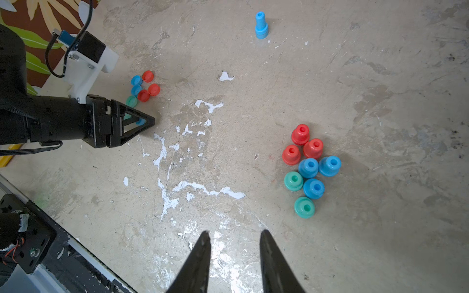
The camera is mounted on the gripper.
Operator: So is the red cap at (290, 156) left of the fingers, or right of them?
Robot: Right, judging by the image.
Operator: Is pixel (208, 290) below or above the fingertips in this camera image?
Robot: Pixel (208, 290) appears below the fingertips in the camera image.
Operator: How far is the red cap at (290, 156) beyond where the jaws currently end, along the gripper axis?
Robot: 5.3 in in the pointing direction.
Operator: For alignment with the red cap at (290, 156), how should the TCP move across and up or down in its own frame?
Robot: It's 3.0 in right and 1.0 in down.
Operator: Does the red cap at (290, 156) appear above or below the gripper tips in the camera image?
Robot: The red cap at (290, 156) appears above the gripper tips in the camera image.
